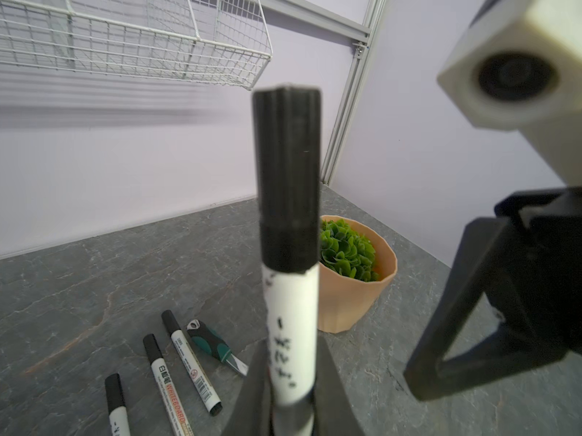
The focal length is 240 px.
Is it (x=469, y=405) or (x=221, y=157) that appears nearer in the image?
(x=469, y=405)

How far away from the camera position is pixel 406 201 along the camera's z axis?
2.260ft

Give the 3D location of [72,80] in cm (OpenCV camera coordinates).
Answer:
(-31.1, -18.3, 33.7)

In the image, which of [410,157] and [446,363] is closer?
[446,363]

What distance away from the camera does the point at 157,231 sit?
1.523 feet

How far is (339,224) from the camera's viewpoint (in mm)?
383

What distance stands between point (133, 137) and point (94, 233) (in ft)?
0.573

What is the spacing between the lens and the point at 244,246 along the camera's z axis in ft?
1.592

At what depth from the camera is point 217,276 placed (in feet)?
1.347

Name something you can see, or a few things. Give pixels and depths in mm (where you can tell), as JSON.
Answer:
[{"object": "white pen", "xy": [291, 301]}, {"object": "black pen cap", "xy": [287, 181]}, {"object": "green-handled ratchet wrench", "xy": [214, 346], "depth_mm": 304}, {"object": "potted plant", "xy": [355, 287], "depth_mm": 299}]

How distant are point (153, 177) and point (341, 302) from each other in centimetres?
40.4

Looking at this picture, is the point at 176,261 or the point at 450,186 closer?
the point at 176,261

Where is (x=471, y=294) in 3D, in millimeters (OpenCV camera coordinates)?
(71, 28, 99)

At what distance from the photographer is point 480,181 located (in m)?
0.564

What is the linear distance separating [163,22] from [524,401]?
73.4 centimetres

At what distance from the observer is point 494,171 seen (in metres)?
0.543

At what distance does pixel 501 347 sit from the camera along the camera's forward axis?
0.351 ft

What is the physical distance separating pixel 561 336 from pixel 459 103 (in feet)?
0.317
